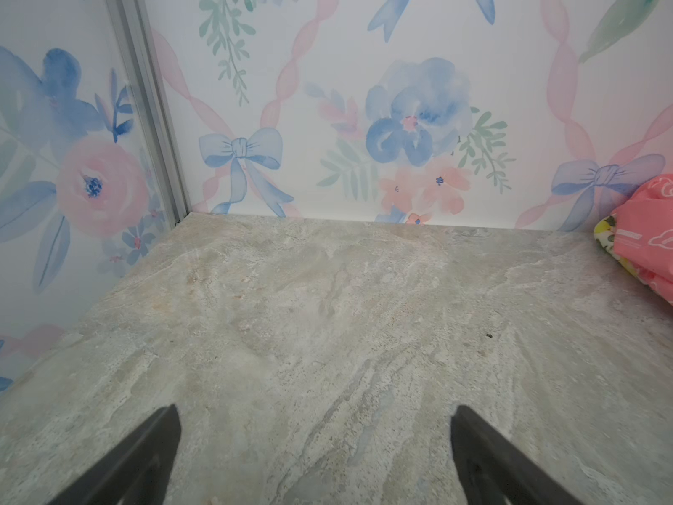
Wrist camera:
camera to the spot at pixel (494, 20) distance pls About 38.1 centimeters.
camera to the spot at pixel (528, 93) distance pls About 41.7 centimeters.
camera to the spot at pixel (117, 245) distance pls About 38.3 centimeters.
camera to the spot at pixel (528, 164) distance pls About 46.2 centimeters.
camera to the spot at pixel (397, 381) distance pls About 23.6 centimeters.
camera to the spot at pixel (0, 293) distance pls About 24.1 centimeters.
